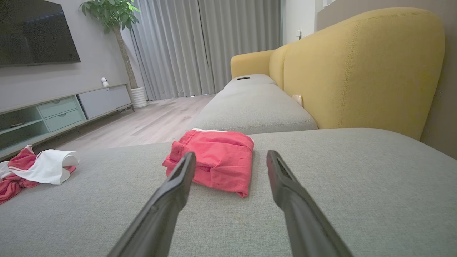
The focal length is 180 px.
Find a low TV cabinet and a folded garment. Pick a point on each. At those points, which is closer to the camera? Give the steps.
Low TV cabinet: pixel (64, 110), depth ~ 191.6 cm
Folded garment: pixel (217, 159), depth ~ 27.8 cm
Depths: 27.8 < 191.6
Answer: folded garment
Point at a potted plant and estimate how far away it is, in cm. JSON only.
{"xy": [114, 21], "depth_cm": 284.7}
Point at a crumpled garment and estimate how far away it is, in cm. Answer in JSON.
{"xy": [36, 170], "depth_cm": 38.6}
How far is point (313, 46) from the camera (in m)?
0.780
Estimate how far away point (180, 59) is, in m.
3.713
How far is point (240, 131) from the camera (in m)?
0.706
